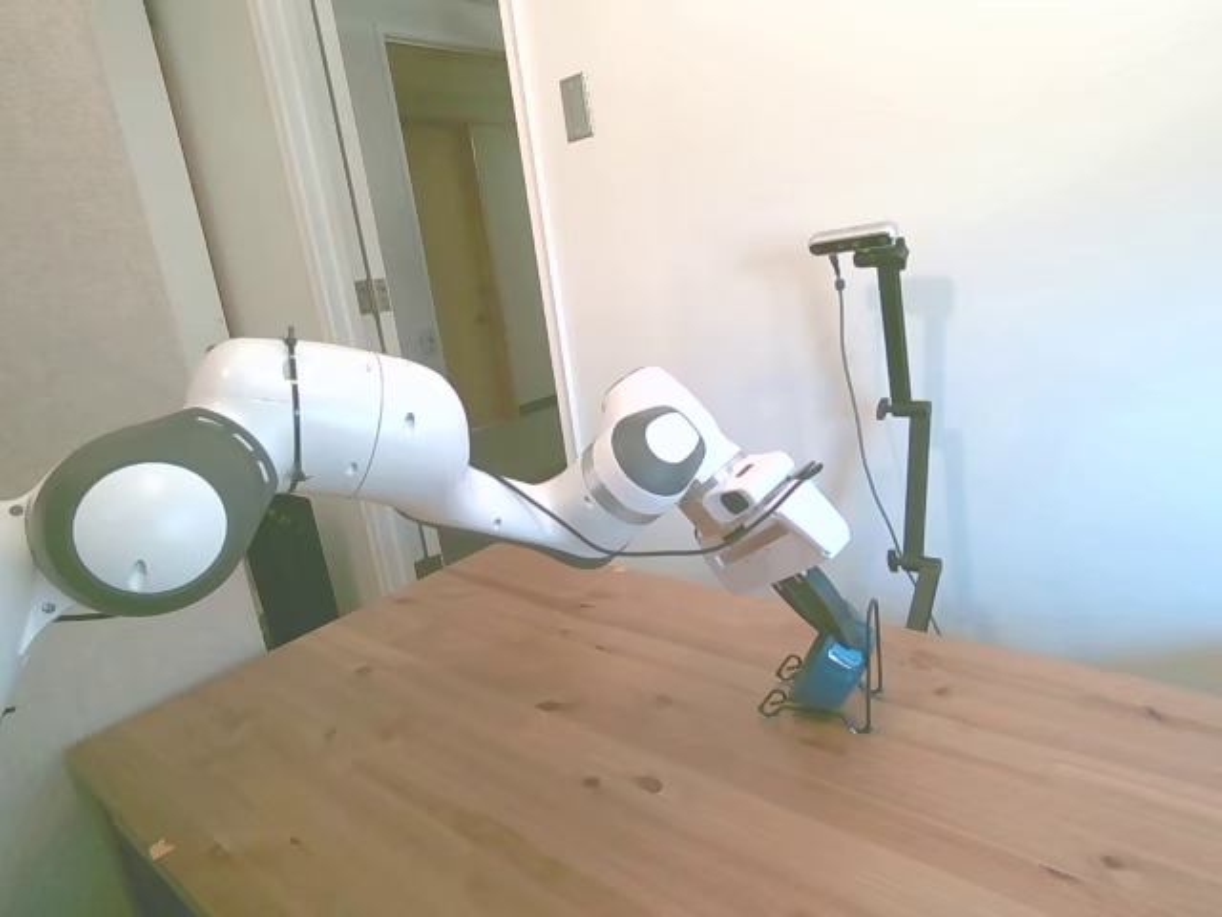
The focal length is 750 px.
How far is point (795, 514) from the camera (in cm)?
66.5
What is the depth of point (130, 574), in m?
0.381
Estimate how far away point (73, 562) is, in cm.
37.2
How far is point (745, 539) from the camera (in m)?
0.752
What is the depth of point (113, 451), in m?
0.387
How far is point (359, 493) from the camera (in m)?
0.537
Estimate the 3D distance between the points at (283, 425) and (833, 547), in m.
0.458
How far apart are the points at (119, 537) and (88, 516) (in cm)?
1.7
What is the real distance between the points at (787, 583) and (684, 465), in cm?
19.1
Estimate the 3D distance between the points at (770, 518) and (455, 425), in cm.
31.0
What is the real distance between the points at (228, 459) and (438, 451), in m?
0.147
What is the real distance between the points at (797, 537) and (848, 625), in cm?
12.1
